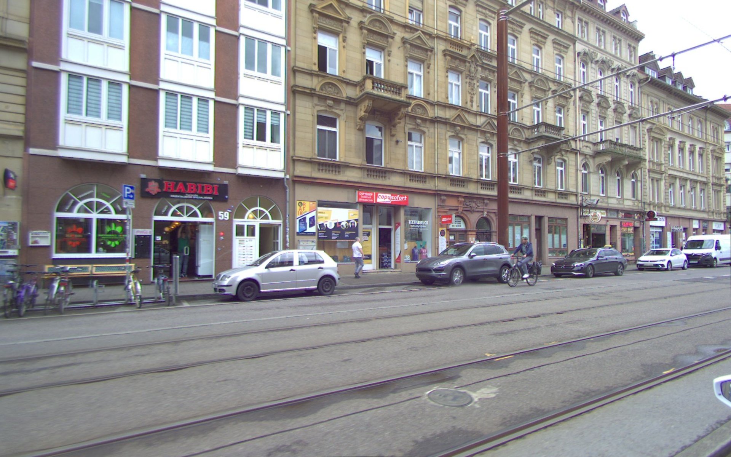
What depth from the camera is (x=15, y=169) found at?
1191 centimetres

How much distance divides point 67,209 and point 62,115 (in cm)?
292

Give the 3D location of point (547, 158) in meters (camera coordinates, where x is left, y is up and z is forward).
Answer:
(-12.32, 4.83, 25.79)

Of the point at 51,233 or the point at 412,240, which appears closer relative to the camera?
the point at 51,233

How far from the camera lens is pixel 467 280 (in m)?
15.4

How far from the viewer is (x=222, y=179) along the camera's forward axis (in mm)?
14858

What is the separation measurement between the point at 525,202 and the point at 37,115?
2468cm

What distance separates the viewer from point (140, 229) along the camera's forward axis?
13520 millimetres

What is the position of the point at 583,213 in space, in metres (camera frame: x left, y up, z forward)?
(-16.18, 1.30, 28.17)

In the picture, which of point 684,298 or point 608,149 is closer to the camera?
point 684,298

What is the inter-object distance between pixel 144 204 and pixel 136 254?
1770mm

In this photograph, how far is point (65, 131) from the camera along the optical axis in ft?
40.0

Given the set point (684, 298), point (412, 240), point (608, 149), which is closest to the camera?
point (684, 298)

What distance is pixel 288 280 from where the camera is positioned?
1135cm

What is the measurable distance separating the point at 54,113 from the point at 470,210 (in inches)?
754

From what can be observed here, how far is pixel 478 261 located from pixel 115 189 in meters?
13.9

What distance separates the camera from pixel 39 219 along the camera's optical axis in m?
12.1

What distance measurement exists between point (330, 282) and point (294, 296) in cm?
146

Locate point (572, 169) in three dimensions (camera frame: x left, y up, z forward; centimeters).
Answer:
(-1512, 439, 2773)

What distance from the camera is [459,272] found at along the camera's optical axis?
14.7 metres

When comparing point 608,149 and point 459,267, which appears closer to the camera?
point 459,267

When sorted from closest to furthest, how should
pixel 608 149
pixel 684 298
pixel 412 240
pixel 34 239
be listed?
pixel 684 298, pixel 34 239, pixel 412 240, pixel 608 149

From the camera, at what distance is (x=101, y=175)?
13.0 m
